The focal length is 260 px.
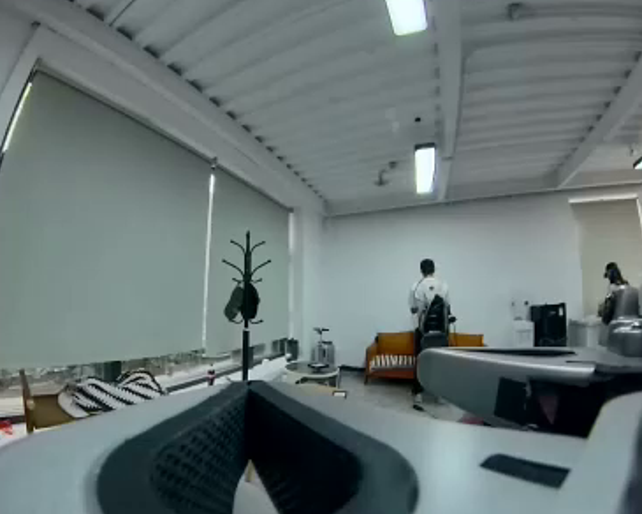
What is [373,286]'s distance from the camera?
426.0 centimetres

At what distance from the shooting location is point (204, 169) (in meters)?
2.214

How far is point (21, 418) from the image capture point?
0.709m

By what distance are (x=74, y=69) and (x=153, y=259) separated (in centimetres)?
139.7

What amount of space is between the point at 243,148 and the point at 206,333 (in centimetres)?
179.1

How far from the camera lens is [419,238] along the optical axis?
416.9 cm

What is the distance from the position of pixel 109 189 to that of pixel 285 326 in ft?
9.011

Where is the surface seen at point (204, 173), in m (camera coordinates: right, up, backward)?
(-1.031, 0.785, -2.212)

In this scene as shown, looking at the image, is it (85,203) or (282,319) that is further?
(282,319)

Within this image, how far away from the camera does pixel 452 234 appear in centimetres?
403.0

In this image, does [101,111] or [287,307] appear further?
[287,307]

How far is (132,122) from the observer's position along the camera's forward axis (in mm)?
1491

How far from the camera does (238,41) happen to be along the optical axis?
1443mm

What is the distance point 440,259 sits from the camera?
4.041 m

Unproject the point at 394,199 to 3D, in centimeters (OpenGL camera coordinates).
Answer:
(116.8, 88.0, -423.3)

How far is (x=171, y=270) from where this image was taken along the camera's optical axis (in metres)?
1.811

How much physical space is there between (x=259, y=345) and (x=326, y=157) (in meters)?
2.373

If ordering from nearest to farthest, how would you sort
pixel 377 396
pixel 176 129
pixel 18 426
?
pixel 18 426 < pixel 176 129 < pixel 377 396

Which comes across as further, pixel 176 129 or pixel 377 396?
pixel 377 396

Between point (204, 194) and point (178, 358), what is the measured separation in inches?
58.85

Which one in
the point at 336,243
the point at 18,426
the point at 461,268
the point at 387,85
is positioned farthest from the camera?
the point at 336,243

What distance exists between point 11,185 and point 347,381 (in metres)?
4.150

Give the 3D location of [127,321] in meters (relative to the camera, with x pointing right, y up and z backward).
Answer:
(-1.251, -0.439, -1.416)
